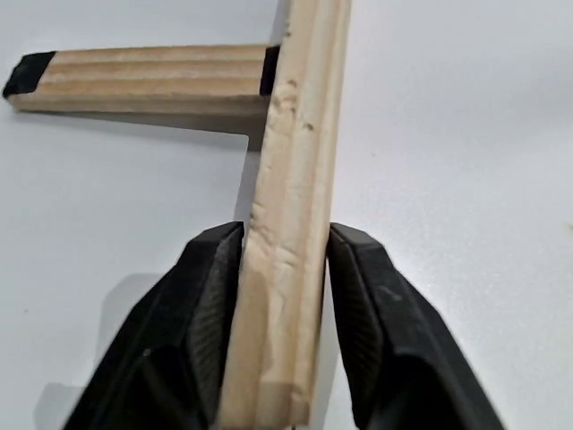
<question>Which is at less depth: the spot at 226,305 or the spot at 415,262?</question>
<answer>The spot at 226,305.</answer>
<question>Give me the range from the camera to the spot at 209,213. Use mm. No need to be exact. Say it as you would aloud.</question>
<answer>One hundred thirteen millimetres.</answer>
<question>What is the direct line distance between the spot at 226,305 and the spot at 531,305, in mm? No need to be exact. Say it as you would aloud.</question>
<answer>One hundred eight millimetres.</answer>
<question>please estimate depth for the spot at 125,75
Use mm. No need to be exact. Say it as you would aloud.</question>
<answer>One hundred sixteen millimetres.</answer>
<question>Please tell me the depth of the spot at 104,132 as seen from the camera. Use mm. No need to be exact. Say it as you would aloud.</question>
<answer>One hundred twenty-six millimetres.</answer>
